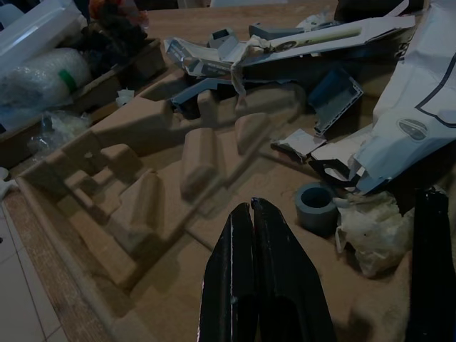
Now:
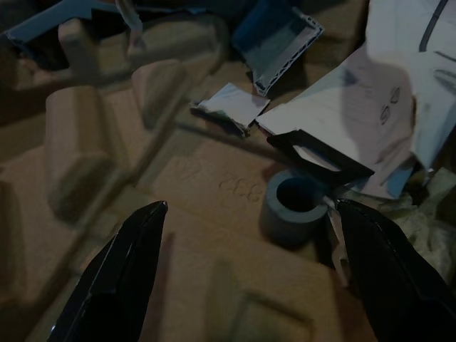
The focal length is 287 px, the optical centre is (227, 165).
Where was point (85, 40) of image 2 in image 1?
[211, 102]
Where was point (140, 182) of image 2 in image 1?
[231, 186]
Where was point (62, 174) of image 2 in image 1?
[189, 173]
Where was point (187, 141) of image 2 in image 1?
[264, 165]
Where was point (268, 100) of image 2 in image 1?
[325, 140]
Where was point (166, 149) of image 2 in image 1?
[250, 169]
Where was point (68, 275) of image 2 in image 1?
[183, 231]
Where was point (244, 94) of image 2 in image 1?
[308, 136]
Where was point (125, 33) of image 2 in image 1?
[235, 97]
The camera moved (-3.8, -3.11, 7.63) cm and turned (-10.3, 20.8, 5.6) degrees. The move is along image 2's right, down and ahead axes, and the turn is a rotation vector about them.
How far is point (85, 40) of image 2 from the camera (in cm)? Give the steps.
In image 1: (211, 102)
Lens distortion: small
Corrected for the turn = (211, 102) rotated by (10.3, -20.8, -5.6) degrees = (84, 43)
Shift in y = 43 - 40 = 3 px, too small to triangulate
Estimated depth ≈ 18.8 cm
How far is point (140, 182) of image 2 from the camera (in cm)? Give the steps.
In image 1: (231, 186)
Lens distortion: small
Corrected for the turn = (231, 186) rotated by (10.3, -20.8, -5.6) degrees = (122, 138)
Shift in y = 138 - 182 = -44 px
Pixels from centre = 138 - 165 = -27 px
Depth = (focal length × move down - pixels from centre × move ahead) / shift = (287 × (-3.11) - (-27) × 7.63) / (-44) = (-892.57 - (-206.01)) / (-44) = -686.56 / (-44) = 15.6 cm
